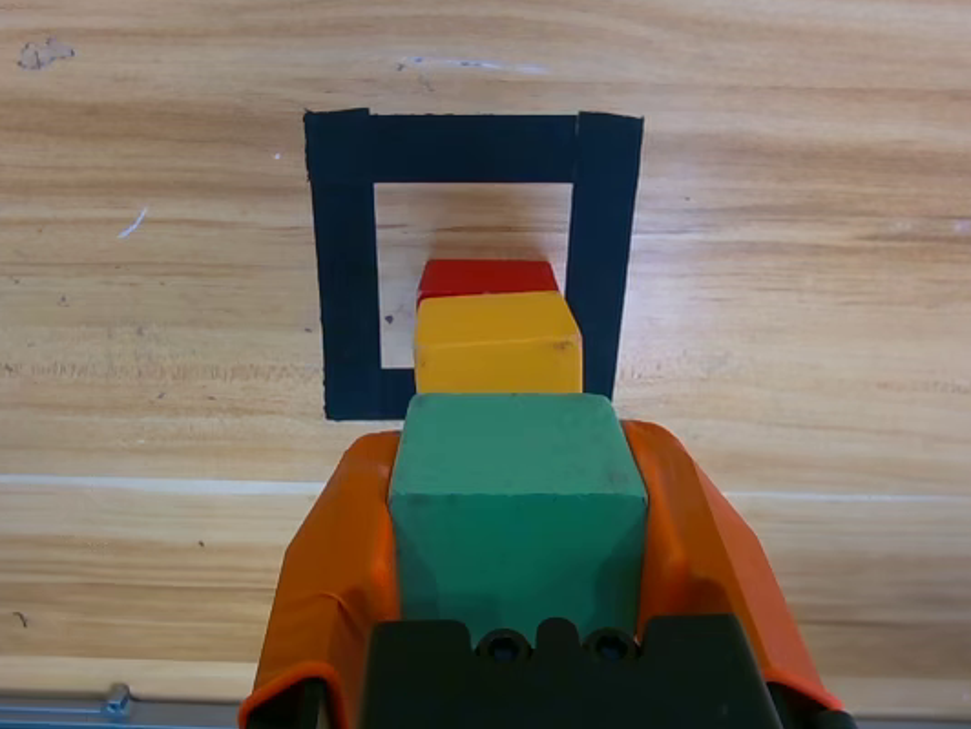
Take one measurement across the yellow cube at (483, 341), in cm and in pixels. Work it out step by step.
Actual span ≈ 3.9 cm
Opposite edges: (417, 341), (581, 341)
Span in the image = 581 - 417 = 164 px
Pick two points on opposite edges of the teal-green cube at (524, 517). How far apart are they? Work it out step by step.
Actual span ≈ 3.9 cm
Opposite edges: (393, 517), (645, 517)
Span in the image = 645 - 393 = 252 px
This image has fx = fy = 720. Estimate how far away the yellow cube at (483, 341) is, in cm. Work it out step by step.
Depth = focal length * actual span / span in the image = 720 * 3.9 / 164 = 17.1 cm
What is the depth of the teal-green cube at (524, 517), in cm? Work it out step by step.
Depth = focal length * actual span / span in the image = 720 * 3.9 / 252 = 11.1 cm
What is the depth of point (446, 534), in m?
0.113
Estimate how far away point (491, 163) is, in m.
0.222
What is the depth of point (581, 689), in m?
0.070
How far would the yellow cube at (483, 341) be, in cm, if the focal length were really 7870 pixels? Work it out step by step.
Depth = focal length * actual span / span in the image = 7870 * 3.9 / 164 = 187.2 cm
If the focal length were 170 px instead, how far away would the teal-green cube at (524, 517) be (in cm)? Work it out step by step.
Depth = focal length * actual span / span in the image = 170 * 3.9 / 252 = 2.6 cm
